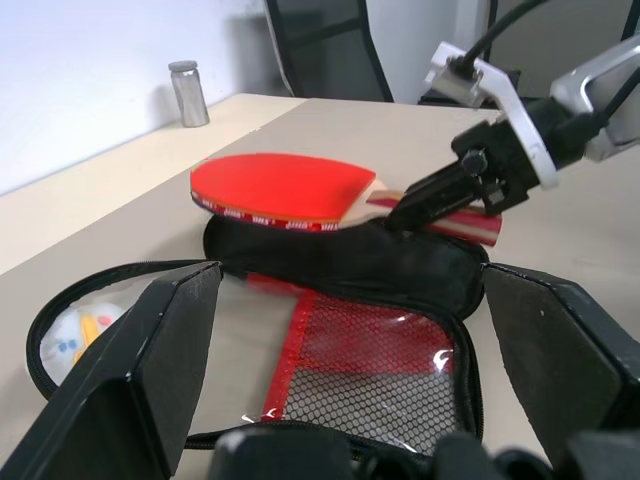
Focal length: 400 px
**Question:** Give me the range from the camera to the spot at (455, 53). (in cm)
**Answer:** Around 24 cm.

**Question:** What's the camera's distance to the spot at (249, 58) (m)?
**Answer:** Around 0.91 m.

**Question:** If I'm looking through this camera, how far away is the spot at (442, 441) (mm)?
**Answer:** Around 47 mm.

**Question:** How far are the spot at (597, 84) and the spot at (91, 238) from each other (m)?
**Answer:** Around 0.46 m.

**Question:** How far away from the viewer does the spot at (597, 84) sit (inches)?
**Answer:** Around 9 in.

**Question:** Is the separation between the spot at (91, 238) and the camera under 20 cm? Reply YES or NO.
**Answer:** NO.

